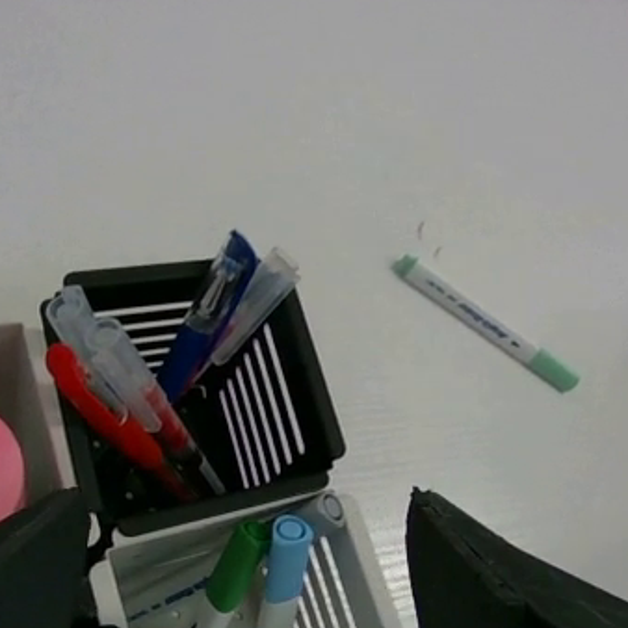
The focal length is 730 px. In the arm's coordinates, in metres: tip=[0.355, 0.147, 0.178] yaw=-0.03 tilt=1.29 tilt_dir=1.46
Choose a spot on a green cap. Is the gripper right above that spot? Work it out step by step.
Green cap: at (231, 580)
Going straight down, the gripper lands at: (157, 614)
Error right in the picture: about 0.016 m
Error up in the picture: about 0.002 m
Picture right, in the arm's axes = (cos(yaw), sin(yaw)) = (cos(-0.03), sin(-0.03)) = (1.000, -0.030)
Picture up, in the arm's axes = (-sin(yaw), cos(yaw)) = (0.030, 1.000)
Move = error right * picture right + error up * picture up = 0.016 * (1.000, -0.030) + 0.002 * (0.030, 1.000) = (0.016, 0.002) m
Goal = tip + move = (0.355, 0.147) + (0.016, 0.002) = (0.371, 0.149) m
Length of the move = sqrt(0.016^2 + 0.002^2) = 0.016 m
Lined up (within 0.02 m)? 0.016 < 0.02, so yes
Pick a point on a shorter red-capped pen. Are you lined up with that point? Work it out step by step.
Shorter red-capped pen: at (123, 431)
Going straight down, the gripper lands at: (157, 614)
Error right in the picture: about -0.021 m
Error up in the picture: about 0.043 m
Picture right, in the arm's axes = (cos(yaw), sin(yaw)) = (cos(-0.03), sin(-0.03)) = (1.000, -0.030)
Picture up, in the arm's axes = (-sin(yaw), cos(yaw)) = (0.030, 1.000)
Move = error right * picture right + error up * picture up = -0.021 * (1.000, -0.030) + 0.043 * (0.030, 1.000) = (-0.020, 0.044) m
Goal = tip + move = (0.355, 0.147) + (-0.020, 0.044) = (0.335, 0.191) m
Length of the move = sqrt((-0.020)^2 + 0.044^2) = 0.048 m
Lined up (within 0.02 m)? 0.048 >= 0.02, so no
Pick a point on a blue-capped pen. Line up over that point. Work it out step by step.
Blue-capped pen: at (235, 264)
Going straight down, the gripper lands at: (157, 614)
Error right in the picture: about 0.009 m
Error up in the picture: about 0.097 m
Picture right, in the arm's axes = (cos(yaw), sin(yaw)) = (cos(-0.03), sin(-0.03)) = (1.000, -0.030)
Picture up, in the arm's axes = (-sin(yaw), cos(yaw)) = (0.030, 1.000)
Move = error right * picture right + error up * picture up = 0.009 * (1.000, -0.030) + 0.097 * (0.030, 1.000) = (0.012, 0.097) m
Goal = tip + move = (0.355, 0.147) + (0.012, 0.097) = (0.367, 0.244) m
Length of the move = sqrt(0.012^2 + 0.097^2) = 0.098 m
Lined up before moving (within 0.02 m)? 0.098 >= 0.02, so no
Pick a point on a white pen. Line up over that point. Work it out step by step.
White pen: at (407, 268)
Going straight down, the gripper lands at: (157, 614)
Error right in the picture: about 0.130 m
Error up in the picture: about 0.195 m
Picture right, in the arm's axes = (cos(yaw), sin(yaw)) = (cos(-0.03), sin(-0.03)) = (1.000, -0.030)
Picture up, in the arm's axes = (-sin(yaw), cos(yaw)) = (0.030, 1.000)
Move = error right * picture right + error up * picture up = 0.130 * (1.000, -0.030) + 0.195 * (0.030, 1.000) = (0.136, 0.191) m
Goal = tip + move = (0.355, 0.147) + (0.136, 0.191) = (0.491, 0.338) m
Length of the move = sqrt(0.136^2 + 0.191^2) = 0.234 m
Lined up before moving (within 0.02 m)? 0.234 >= 0.02, so no
